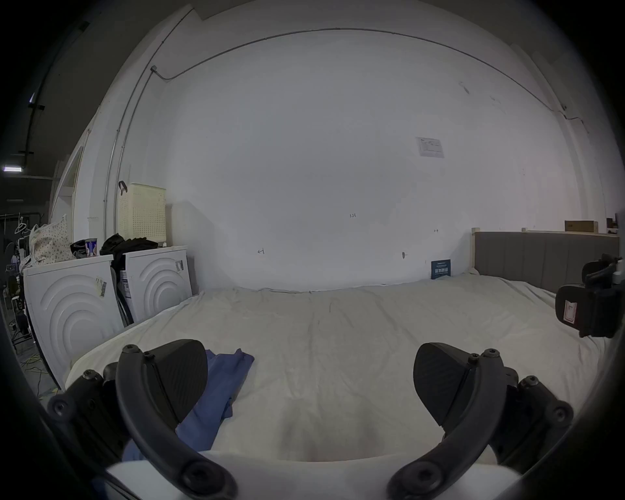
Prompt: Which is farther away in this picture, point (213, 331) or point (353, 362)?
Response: Point (213, 331) sits farther back.

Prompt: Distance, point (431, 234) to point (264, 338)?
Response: Roughly 121.9 centimeters.

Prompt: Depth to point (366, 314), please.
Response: It's 70.7 centimeters away.

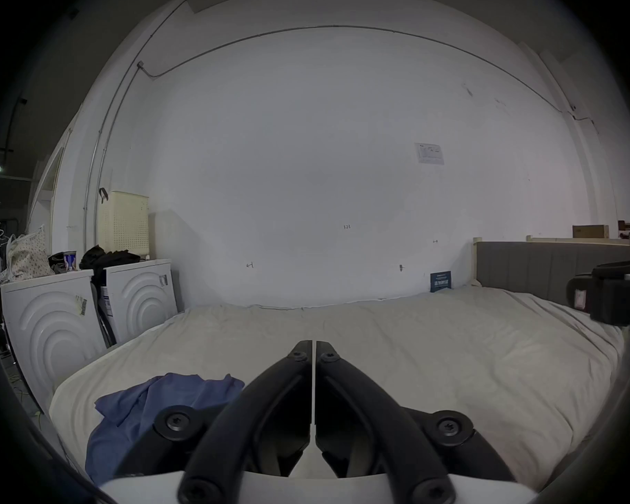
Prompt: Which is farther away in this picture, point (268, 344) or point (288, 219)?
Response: Point (288, 219) sits farther back.

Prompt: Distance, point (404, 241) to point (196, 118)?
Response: Roughly 187.9 centimeters.

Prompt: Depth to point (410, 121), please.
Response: It's 114.2 centimeters away.

